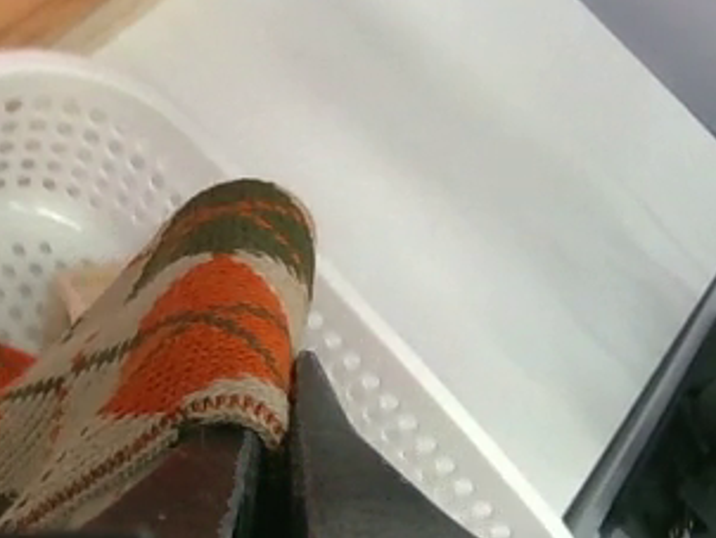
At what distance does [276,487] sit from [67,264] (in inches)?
13.49

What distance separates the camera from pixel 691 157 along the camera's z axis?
703 millimetres

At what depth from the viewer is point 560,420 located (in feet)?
1.722

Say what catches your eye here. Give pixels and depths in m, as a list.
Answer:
- argyle sock [200, 349]: 0.129 m

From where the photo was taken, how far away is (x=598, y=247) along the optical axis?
0.606 metres

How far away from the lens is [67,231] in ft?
1.393

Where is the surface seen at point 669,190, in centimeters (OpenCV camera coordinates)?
(21.8, -5.5, 67.2)

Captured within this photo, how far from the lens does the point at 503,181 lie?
591mm

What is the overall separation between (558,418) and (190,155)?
0.262 m

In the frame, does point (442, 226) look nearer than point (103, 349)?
No

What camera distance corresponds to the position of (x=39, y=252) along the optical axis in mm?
414

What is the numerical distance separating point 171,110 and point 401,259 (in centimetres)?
18.2

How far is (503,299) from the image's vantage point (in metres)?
0.545

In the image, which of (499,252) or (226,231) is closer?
(226,231)

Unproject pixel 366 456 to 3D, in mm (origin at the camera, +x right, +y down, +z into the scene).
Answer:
(1, 21, 105)

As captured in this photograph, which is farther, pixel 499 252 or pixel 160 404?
pixel 499 252

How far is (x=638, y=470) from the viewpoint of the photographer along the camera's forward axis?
1.722ft

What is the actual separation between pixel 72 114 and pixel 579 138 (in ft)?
1.247
